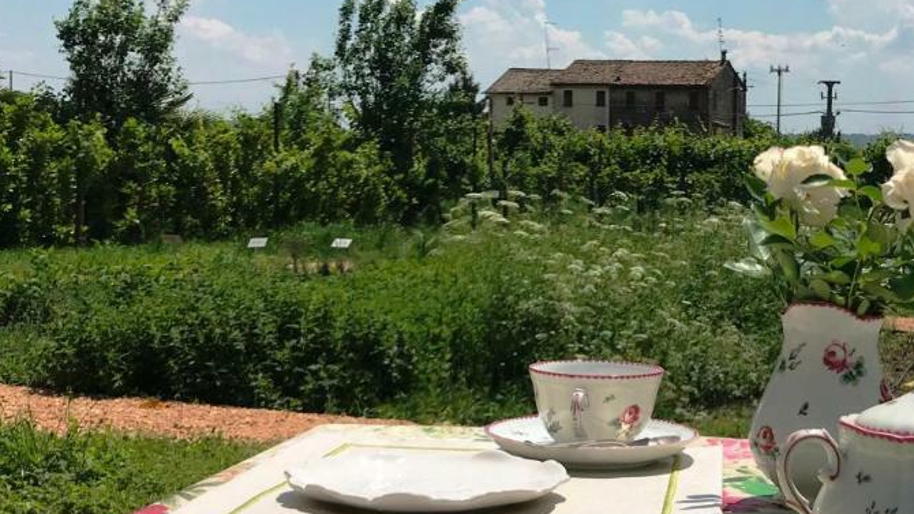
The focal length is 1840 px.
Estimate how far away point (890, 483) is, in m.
1.012
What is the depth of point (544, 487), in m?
1.189
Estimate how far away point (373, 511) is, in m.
1.181
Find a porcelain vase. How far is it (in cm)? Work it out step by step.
Pixel: (816, 383)
Edge pixels: (771, 479), (849, 314)
Apparent size = sqrt((849 - 771)**2 + (479 - 314)**2) = 183 px
Physical size ~ 12.1 cm
Depth = focal length * physical size / apparent size = 1840 * 12.1 / 183 = 121.7 cm
